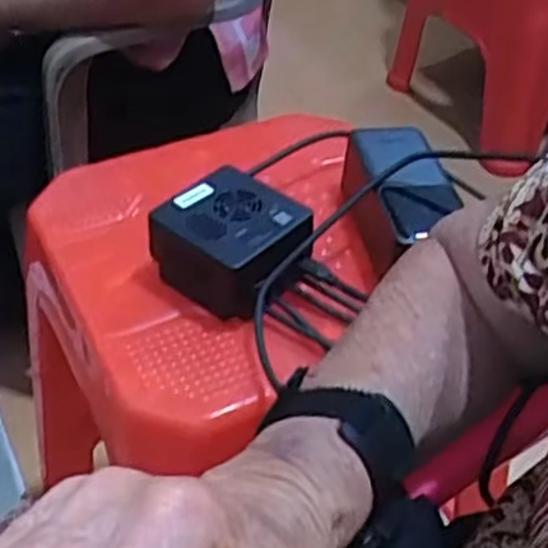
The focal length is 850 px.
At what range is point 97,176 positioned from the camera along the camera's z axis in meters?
0.635

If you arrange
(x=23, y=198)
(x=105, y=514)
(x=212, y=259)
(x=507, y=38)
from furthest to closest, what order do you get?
(x=507, y=38)
(x=23, y=198)
(x=212, y=259)
(x=105, y=514)

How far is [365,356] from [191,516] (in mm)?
163

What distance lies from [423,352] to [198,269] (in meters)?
0.177

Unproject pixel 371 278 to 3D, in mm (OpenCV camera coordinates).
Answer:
(64, 3, 566)

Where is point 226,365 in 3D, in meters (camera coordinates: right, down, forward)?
(-0.028, 0.053, 0.499)

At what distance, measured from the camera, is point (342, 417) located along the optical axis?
0.325m

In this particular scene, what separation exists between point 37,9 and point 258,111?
29.8 centimetres

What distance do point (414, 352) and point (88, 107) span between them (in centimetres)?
55.4

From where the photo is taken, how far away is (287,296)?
52.8 cm

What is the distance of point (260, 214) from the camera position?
0.520 meters

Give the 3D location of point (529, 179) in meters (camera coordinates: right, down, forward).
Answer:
(0.111, -0.041, 0.373)

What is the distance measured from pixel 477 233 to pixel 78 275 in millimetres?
280

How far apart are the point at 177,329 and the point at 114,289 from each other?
0.193ft

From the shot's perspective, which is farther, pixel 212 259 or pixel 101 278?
pixel 101 278

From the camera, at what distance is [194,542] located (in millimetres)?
210

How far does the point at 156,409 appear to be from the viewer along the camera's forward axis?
1.573 feet

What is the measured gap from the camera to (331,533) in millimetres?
287

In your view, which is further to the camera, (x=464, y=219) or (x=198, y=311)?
(x=198, y=311)

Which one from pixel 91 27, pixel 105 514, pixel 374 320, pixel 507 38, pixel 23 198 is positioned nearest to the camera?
pixel 105 514

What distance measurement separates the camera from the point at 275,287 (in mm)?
522

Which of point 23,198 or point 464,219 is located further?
point 23,198

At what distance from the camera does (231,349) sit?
19.98 inches
